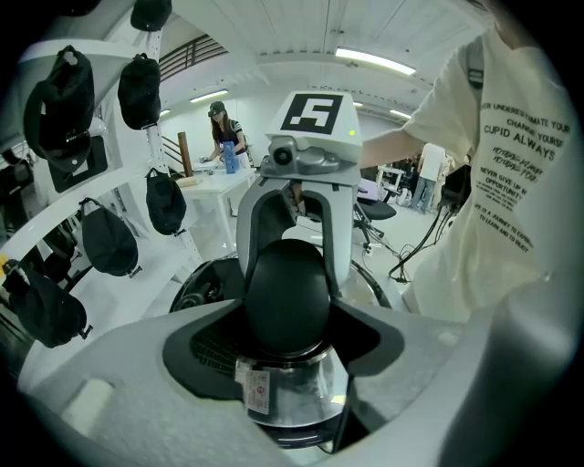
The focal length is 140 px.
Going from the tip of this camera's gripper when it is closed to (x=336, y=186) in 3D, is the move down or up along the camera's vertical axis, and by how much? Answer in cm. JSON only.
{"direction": "up", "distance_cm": 9.5}

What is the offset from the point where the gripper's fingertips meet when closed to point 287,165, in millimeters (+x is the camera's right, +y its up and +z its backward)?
(-8, 116, -14)

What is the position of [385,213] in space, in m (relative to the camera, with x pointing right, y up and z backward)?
(1.088, 0.200, -1.339)

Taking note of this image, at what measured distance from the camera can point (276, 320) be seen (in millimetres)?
85

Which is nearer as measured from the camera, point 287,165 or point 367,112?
point 287,165

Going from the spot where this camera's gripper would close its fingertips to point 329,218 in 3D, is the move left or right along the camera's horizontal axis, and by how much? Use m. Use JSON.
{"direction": "right", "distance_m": 0.027}

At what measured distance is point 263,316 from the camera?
88 mm

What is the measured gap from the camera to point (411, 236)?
1739mm

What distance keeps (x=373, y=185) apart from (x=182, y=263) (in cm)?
201.9

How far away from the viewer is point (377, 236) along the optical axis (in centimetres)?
169.4

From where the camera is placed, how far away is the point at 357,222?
172.5cm

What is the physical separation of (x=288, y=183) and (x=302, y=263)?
79 mm

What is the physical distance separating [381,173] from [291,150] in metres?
3.738

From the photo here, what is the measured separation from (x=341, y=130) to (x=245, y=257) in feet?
0.439

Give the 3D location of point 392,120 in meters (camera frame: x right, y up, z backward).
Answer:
(3.839, 4.057, -3.472)

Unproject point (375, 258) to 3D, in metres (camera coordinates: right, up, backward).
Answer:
(0.989, -0.302, -1.386)

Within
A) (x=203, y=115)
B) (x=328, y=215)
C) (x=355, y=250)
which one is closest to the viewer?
(x=328, y=215)

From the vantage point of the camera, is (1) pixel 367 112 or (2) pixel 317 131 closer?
(2) pixel 317 131

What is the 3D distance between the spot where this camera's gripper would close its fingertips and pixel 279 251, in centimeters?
4.0

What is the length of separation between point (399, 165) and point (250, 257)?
176.82 inches

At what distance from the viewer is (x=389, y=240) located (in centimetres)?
165.8

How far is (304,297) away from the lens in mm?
92

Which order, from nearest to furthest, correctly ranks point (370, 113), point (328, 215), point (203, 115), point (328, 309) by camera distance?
point (328, 309) → point (328, 215) → point (203, 115) → point (370, 113)

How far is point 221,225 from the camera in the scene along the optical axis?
3.379 feet

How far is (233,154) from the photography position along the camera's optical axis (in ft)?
3.850

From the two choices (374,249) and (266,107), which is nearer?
(374,249)

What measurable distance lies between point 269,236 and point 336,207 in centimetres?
7.7
